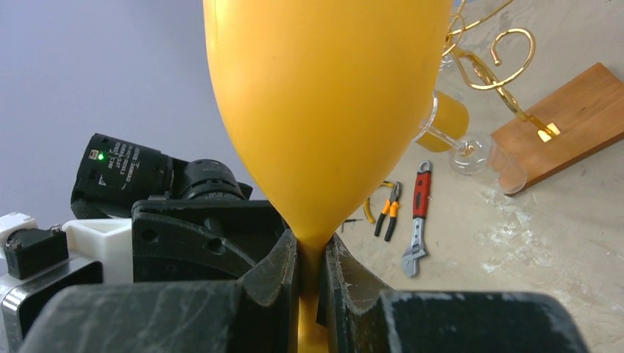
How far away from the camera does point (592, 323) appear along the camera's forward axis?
1.383 ft

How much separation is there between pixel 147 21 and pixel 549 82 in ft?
2.729

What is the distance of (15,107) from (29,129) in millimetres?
46

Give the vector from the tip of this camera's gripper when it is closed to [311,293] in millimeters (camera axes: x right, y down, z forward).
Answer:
(0, 15, -31)

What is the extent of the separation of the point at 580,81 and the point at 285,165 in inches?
23.78

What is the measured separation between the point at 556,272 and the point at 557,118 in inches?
9.53

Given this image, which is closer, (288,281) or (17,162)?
(288,281)

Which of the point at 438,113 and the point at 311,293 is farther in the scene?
the point at 438,113

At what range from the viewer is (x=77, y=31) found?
0.664 metres

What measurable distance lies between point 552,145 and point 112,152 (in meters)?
0.592

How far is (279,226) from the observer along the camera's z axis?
190mm

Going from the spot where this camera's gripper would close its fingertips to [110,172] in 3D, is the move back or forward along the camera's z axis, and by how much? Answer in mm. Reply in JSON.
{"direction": "forward", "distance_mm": 72}

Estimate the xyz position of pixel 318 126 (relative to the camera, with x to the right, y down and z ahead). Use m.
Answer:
(0.000, -0.015, 0.089)

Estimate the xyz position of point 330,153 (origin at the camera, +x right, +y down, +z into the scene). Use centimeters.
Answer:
(0.4, -0.8, 9.4)

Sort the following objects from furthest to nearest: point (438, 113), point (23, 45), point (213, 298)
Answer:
1. point (23, 45)
2. point (438, 113)
3. point (213, 298)

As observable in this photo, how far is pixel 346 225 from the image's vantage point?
901 millimetres

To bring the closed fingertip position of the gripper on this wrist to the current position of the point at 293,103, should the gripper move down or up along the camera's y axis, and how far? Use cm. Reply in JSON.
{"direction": "up", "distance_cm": 4.7}

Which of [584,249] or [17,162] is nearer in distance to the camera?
[584,249]

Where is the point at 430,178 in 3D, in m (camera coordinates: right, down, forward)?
(0.250, -0.006, 0.707)

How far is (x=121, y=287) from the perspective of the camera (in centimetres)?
3.4

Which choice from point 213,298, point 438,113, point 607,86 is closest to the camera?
point 213,298

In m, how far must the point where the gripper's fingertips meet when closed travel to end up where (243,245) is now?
0.046

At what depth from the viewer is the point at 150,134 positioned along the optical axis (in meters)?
0.764

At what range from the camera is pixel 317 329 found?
0.392 ft

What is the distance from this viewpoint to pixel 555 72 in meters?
0.552

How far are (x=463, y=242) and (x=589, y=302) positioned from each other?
0.667 ft

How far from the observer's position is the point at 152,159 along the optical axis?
239 mm
